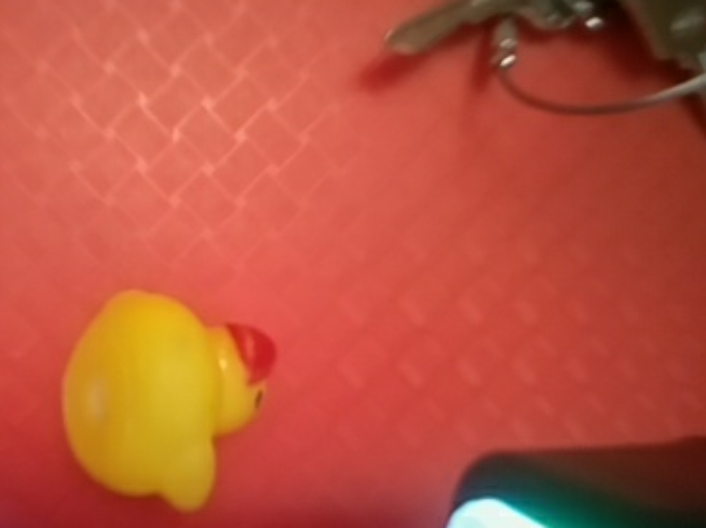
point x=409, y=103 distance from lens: 0.12 m.
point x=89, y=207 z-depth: 0.11 m.
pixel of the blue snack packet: Not in frame.
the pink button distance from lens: Pink button not found.
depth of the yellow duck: 0.09 m.
